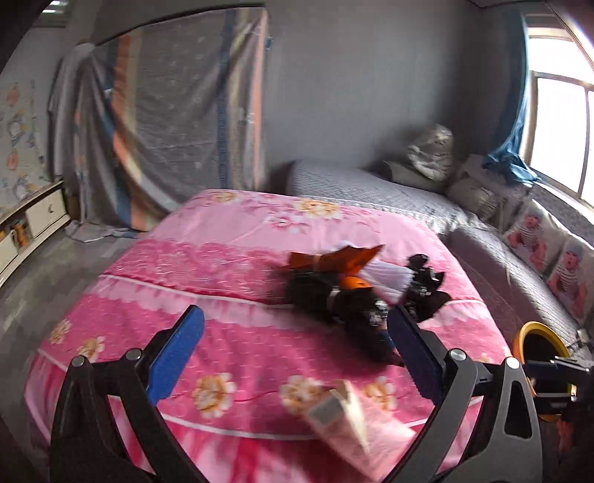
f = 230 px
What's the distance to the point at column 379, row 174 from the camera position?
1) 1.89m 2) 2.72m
1
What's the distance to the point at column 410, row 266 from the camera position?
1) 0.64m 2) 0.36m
2
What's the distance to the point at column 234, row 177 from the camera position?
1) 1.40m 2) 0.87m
1
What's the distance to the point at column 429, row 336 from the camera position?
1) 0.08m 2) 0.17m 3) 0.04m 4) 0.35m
1
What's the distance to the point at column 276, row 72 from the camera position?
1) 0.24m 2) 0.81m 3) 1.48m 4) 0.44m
3
